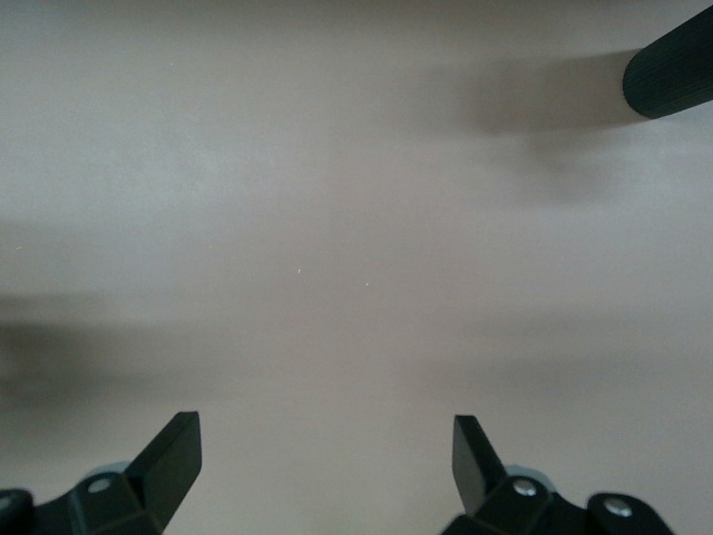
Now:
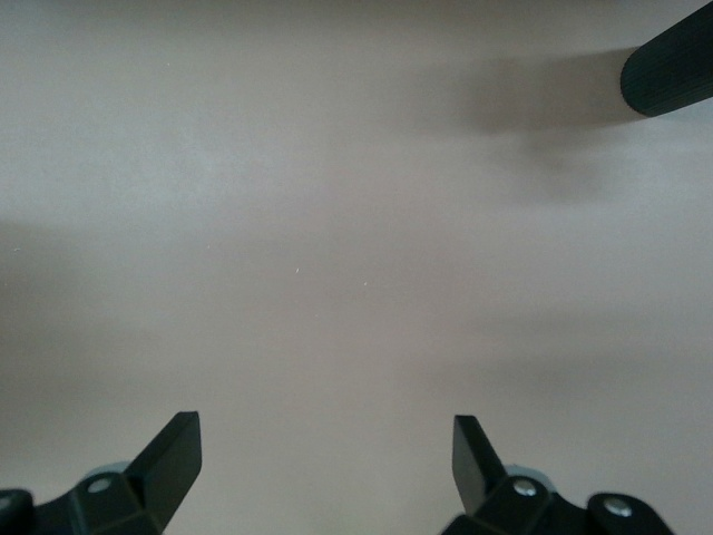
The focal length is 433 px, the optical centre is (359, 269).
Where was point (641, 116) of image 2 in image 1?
[643, 118]
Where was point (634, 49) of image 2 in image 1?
[636, 51]
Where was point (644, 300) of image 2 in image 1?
[645, 301]
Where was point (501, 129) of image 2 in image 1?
[504, 131]
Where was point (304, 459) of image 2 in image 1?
[305, 459]
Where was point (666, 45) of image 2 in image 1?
[669, 47]
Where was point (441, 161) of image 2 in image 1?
[444, 162]
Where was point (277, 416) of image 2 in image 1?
[279, 416]
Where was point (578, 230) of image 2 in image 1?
[580, 231]
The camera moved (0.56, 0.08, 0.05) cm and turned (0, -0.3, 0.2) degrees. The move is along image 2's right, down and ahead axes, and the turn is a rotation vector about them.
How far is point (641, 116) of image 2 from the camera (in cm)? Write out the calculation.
Same point in image 1: (643, 118)
Lens distortion: small
With the camera's turn undone = (643, 118) rotated by (0, 0.3, -0.2) degrees = (646, 116)
Parallax in x = 646 - 641 = 5 px, too small to triangulate
Estimated depth ≈ 58.6 cm
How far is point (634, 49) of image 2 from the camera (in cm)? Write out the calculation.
Same point in image 1: (636, 51)
Lens distortion: small
With the camera's turn undone = (636, 51) rotated by (0, 0.3, -0.2) degrees = (638, 49)
Parallax in x = 638 - 634 = 4 px, too small to triangulate
Estimated depth ≈ 57.5 cm
